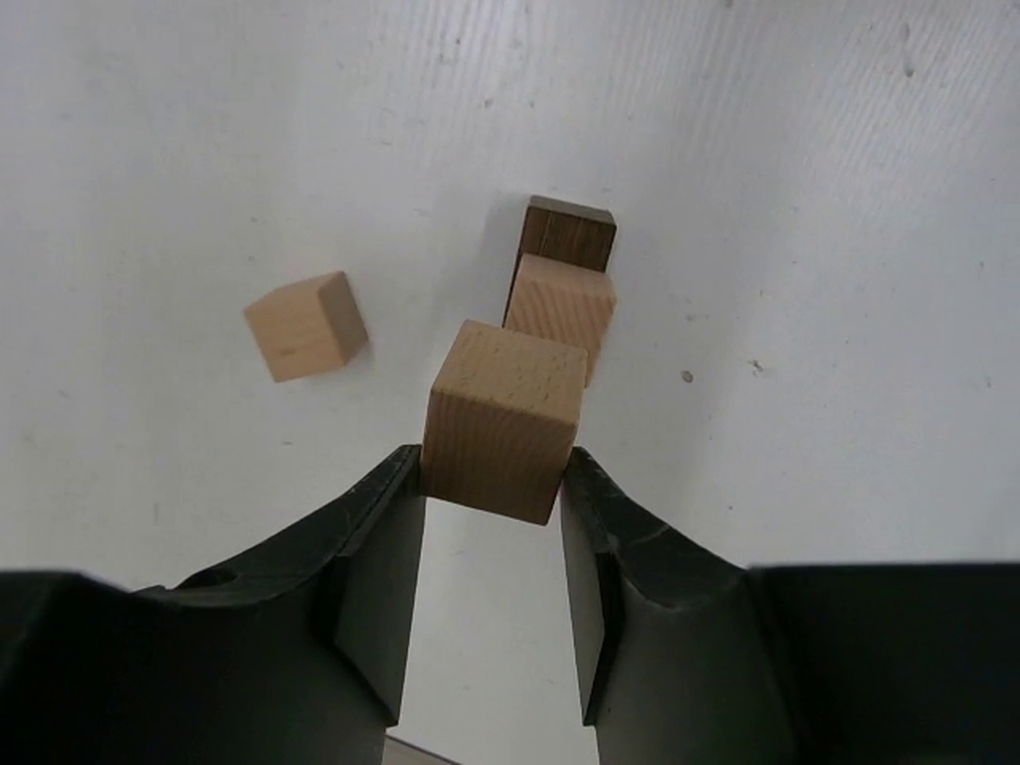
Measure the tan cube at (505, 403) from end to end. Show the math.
True size ≈ 4.0 cm
Endpoints: (479, 509), (523, 335)
Size in the image = √((523 - 479)² + (509 - 335)²) = 179 px
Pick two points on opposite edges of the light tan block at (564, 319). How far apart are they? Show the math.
True size ≈ 2.8 cm
Endpoints: (510, 304), (605, 331)
Size in the image = √((605 - 510)² + (331 - 304)²) = 99 px
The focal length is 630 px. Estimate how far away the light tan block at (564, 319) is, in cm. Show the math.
Distance = focal length × true size / size in the image = 630 × 2.8 / 99 = 17.8 cm
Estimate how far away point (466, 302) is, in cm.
24.2
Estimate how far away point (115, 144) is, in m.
0.226
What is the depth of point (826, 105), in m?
0.205
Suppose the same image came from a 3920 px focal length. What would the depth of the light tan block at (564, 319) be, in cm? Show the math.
Distance = focal length × true size / size in the image = 3920 × 2.8 / 99 = 110.9 cm
